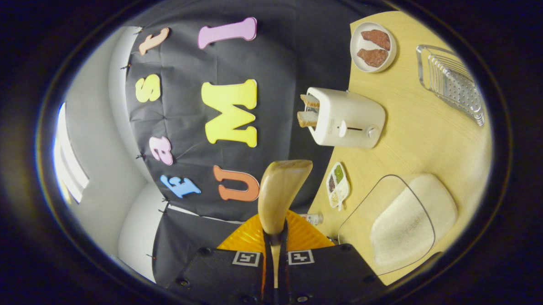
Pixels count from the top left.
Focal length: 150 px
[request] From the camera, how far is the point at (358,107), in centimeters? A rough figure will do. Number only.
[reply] 26
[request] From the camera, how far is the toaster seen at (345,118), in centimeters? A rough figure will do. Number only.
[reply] 28
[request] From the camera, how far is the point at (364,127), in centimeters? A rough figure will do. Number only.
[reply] 28
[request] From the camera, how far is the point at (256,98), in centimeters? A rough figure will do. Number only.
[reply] 59
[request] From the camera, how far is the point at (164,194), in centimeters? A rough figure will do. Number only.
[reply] 104
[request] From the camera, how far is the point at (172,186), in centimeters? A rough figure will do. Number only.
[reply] 98
